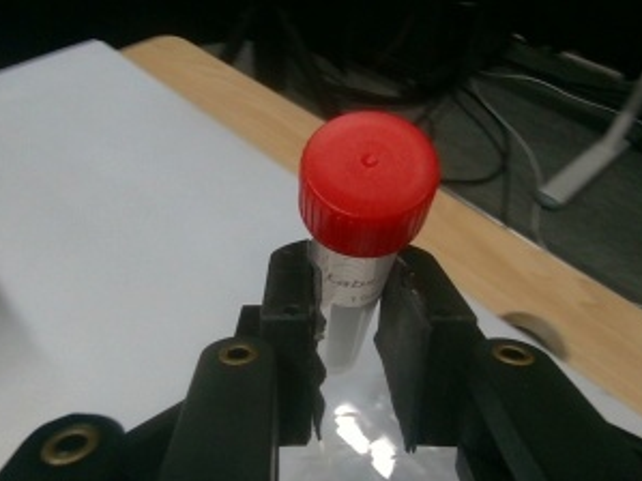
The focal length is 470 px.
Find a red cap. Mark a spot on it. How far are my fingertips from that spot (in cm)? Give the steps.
Where the fingertips would meet: pixel (338, 284), depth ≈ 11.2 cm
Red cap: pixel (370, 159), depth ≈ 5.9 cm
Ahead = object depth − fingertip depth = 5.9 − 11.2 = -5.3 cm
Right of the fingertips ≈ 0.0 cm
Down from the fingertips ≈ -1.9 cm
Straight-line distance = √(ahead² + right² + down²) = √((-5.3)² + 0.0² + (-1.9)²) = 5.6 cm
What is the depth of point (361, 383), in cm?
27.0
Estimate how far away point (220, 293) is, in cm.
31.1
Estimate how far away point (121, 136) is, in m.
0.423
